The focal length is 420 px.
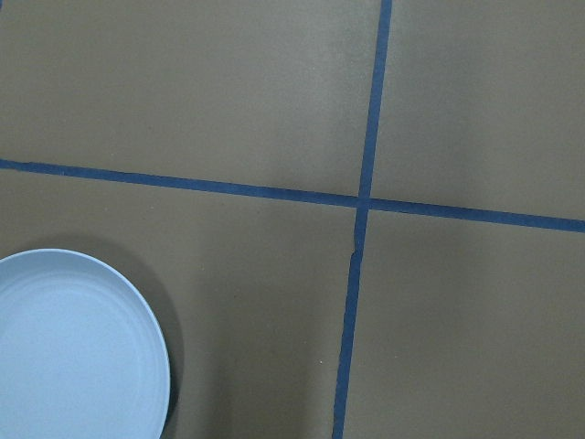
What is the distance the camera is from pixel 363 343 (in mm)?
362

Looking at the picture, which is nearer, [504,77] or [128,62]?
[504,77]

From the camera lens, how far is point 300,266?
37.6 cm

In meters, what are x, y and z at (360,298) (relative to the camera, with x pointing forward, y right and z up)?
(0.367, 0.058, -0.070)

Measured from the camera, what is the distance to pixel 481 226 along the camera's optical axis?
363 mm

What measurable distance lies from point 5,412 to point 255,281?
10.23 inches

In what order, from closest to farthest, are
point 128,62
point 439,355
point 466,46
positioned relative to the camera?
point 439,355
point 466,46
point 128,62

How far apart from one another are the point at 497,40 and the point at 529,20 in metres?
0.034

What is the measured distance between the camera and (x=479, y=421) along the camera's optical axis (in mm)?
346

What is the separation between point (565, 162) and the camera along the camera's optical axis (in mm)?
361

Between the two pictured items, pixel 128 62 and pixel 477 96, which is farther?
pixel 128 62

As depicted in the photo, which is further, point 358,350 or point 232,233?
point 232,233

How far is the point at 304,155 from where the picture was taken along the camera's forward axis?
387 mm

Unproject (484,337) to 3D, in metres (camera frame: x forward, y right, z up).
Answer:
(0.352, 0.160, -0.100)

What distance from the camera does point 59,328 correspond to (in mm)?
389

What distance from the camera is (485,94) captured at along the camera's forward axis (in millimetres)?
375

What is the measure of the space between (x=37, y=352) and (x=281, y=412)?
23.1cm

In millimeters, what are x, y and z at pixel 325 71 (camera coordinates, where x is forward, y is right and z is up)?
(394, 30, 136)

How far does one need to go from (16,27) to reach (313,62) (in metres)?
0.314

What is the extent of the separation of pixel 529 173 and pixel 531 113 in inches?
2.09

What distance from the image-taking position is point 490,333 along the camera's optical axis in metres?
0.353

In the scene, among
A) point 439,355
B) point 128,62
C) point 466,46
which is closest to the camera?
point 439,355

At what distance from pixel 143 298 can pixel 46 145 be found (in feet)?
0.631
